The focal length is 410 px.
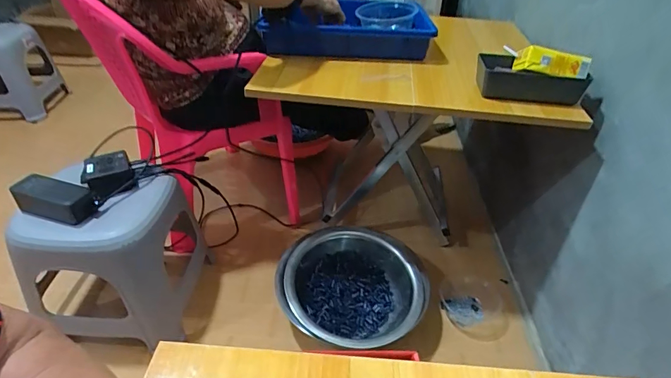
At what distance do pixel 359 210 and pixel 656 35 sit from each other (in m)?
0.81

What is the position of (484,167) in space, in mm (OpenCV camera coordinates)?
(560, -81, 1547)

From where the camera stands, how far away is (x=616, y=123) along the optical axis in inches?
27.19

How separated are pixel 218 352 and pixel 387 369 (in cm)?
13.7

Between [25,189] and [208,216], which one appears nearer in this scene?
[25,189]

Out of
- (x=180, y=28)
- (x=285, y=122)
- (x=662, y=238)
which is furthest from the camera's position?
(x=285, y=122)

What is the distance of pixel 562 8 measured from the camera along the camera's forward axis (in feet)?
3.00

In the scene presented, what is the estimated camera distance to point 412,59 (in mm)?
884

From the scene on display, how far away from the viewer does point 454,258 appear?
116.7 centimetres

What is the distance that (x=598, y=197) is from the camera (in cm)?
74.2

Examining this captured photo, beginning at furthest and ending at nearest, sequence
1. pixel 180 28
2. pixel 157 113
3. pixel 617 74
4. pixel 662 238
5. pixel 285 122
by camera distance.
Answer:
1. pixel 285 122
2. pixel 157 113
3. pixel 180 28
4. pixel 617 74
5. pixel 662 238

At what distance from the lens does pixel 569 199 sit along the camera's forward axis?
0.84 metres

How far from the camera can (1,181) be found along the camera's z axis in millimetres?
1583

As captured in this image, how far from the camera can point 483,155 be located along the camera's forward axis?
150.4 centimetres

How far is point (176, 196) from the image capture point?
0.90 m

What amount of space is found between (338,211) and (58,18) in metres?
1.79

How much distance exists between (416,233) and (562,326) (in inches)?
17.89

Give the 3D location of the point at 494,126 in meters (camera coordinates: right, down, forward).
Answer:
(0.522, -0.205, 1.352)

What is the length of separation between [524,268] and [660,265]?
0.46m

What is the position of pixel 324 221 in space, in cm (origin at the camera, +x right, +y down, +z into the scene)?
(-3.0, 8.8, 113.3)

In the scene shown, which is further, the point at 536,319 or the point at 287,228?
the point at 287,228

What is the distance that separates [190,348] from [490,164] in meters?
1.37

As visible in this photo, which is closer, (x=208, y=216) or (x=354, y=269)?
(x=354, y=269)
